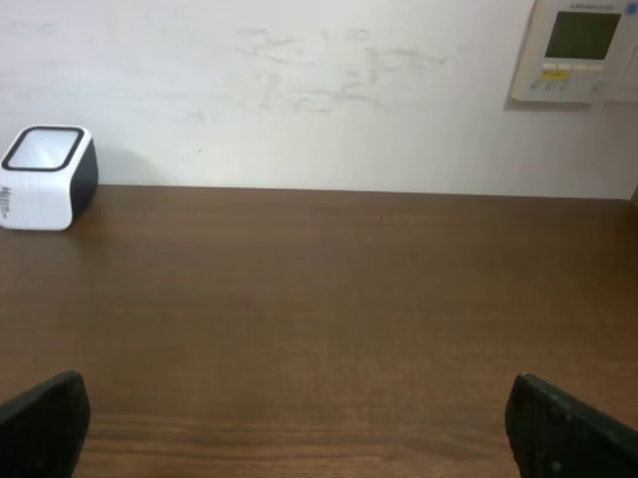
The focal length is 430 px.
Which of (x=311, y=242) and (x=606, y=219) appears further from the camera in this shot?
(x=606, y=219)

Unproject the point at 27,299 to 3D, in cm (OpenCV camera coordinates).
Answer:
(-26.3, 5.4, 37.2)

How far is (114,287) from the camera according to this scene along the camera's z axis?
15.67 inches

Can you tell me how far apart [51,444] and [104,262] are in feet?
1.286

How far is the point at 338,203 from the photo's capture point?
0.600m

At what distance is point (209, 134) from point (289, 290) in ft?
0.926

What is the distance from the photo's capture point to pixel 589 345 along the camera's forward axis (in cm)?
38.5

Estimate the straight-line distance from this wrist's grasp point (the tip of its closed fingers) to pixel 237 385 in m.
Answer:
0.235

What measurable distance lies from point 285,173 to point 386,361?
35.0 cm

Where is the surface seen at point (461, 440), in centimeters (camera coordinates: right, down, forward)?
(9.4, 13.3, 29.0)

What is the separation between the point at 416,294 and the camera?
0.431 metres

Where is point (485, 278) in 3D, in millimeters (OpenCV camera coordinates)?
(176, 41, 466)

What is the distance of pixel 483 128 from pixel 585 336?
0.323 metres

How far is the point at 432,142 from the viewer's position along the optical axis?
61.6cm

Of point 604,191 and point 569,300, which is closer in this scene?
point 569,300

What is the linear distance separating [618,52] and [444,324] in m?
0.452

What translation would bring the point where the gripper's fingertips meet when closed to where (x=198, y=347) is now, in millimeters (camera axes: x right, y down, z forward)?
(-91, 52, 246)

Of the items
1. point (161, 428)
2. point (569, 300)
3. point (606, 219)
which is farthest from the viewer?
point (606, 219)

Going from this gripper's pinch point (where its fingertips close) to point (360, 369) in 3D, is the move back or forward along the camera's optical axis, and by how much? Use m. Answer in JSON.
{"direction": "forward", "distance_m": 0.242}

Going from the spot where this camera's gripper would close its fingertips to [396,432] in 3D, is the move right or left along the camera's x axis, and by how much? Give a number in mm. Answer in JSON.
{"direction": "right", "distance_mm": 57}

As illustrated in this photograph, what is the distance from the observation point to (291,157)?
61.0 cm

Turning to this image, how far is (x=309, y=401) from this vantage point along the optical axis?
1.003 feet

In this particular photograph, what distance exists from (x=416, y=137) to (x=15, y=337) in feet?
1.710

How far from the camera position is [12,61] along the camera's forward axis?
516 millimetres

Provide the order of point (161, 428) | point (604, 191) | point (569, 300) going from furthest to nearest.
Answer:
point (604, 191)
point (569, 300)
point (161, 428)

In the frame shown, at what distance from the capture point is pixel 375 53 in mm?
549
